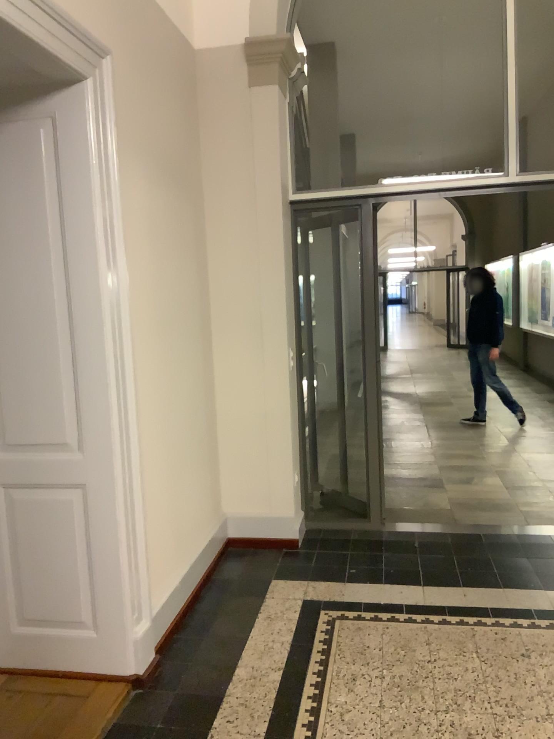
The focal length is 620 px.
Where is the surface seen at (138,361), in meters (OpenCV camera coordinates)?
(-0.60, 0.00, 2.68)

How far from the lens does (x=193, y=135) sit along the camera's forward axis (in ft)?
12.1

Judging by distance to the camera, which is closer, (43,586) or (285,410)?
(43,586)

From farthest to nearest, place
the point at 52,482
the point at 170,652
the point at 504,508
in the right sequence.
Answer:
the point at 504,508 → the point at 170,652 → the point at 52,482

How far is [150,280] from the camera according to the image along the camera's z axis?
9.36 feet

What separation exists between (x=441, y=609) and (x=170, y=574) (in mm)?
1309

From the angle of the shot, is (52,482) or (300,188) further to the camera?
(300,188)

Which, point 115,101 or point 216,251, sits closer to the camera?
point 115,101

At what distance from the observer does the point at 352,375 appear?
158 inches

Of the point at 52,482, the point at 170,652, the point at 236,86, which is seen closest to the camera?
the point at 52,482

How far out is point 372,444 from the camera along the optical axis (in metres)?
4.04

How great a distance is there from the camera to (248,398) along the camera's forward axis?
381cm

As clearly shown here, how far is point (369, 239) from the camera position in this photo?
3.95 meters

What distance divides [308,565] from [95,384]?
180 centimetres

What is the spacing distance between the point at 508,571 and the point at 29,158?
3.08 m

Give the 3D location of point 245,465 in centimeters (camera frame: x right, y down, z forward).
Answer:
(-19, 65, 387)

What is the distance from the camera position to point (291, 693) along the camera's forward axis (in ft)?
7.91

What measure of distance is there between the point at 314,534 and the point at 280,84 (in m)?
2.79

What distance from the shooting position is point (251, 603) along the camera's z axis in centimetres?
311

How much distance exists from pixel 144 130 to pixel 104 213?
0.71m

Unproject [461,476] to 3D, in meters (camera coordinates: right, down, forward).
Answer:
(1.47, 0.91, 4.87)

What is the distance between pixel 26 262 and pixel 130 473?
912 mm

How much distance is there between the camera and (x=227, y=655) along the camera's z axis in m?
2.67
